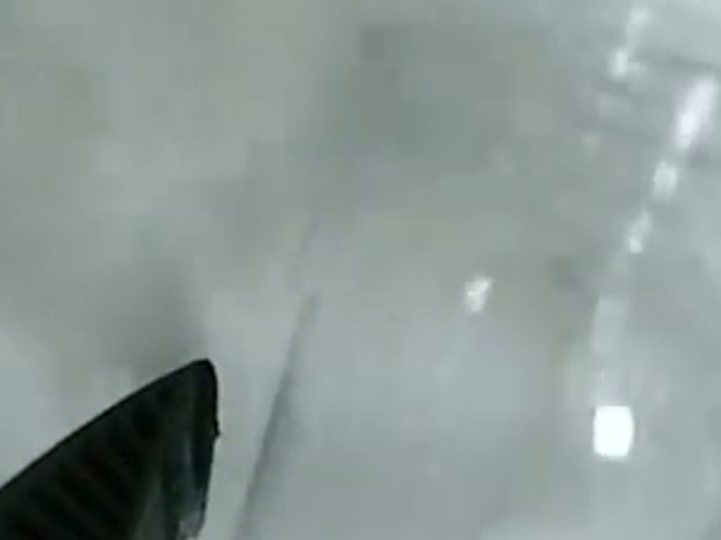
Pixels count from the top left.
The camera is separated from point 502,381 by 13.4 cm.
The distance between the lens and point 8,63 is 11.6 cm.
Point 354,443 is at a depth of 13.8 cm.
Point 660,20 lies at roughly 11.4 cm from the camera.
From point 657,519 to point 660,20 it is 6.6 cm.
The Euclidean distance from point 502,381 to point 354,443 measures 2.1 cm.
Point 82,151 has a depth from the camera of 12.0 cm.
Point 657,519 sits 14.3 cm from the camera.
